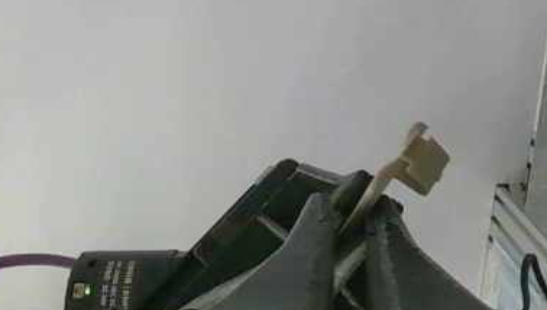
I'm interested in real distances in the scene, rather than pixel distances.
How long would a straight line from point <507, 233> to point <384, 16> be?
Roughly 306 mm.
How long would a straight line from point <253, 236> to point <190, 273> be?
Roughly 39 mm.
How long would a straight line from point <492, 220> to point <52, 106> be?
Roughly 558 mm.
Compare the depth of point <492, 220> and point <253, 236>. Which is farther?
Point <492, 220>.
